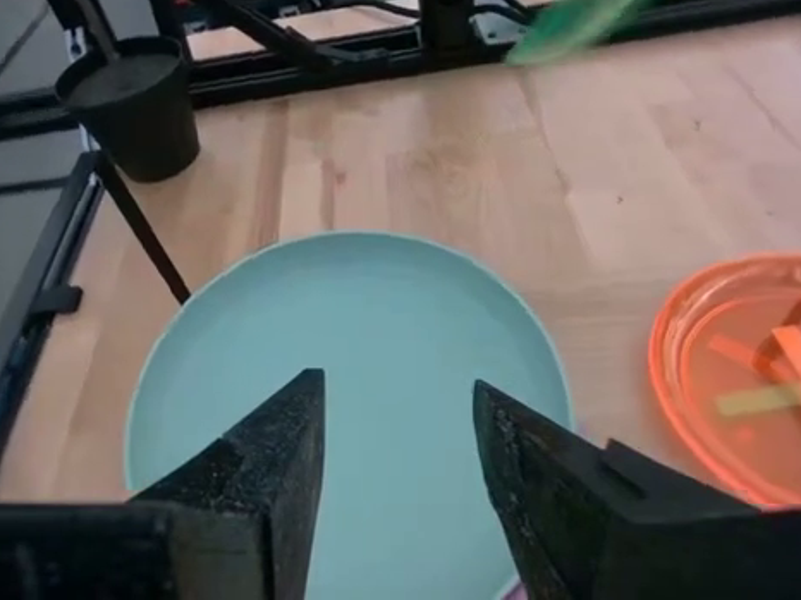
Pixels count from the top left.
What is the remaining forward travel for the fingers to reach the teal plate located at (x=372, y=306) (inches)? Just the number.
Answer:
6.8
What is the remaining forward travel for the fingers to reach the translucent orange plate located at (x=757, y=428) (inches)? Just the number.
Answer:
4.8
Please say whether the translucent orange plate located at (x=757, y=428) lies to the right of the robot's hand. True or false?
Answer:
True.
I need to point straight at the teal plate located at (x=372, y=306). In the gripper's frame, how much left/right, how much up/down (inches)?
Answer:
0.2 right, 2.1 down
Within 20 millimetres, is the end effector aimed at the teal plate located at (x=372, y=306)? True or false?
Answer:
False.
